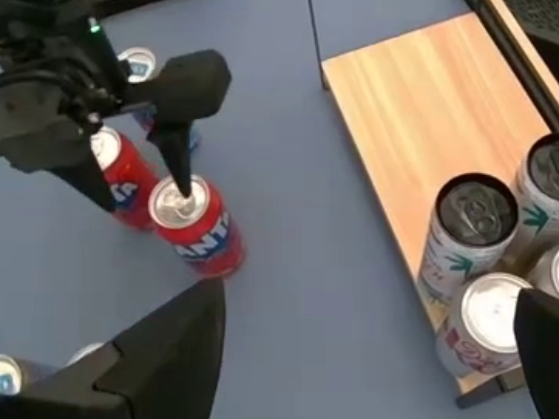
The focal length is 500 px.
**Question:** If the slim can at (474,214) were pushed to the left in the image, would it end up nearer the photo's centre?
Options: yes | no
**Answer:** yes

**Question:** If this photo were mirrored horizontally, would the slim can at (474,214) appear to the right or left of the red soda can at (193,223)?
Options: right | left
**Answer:** left

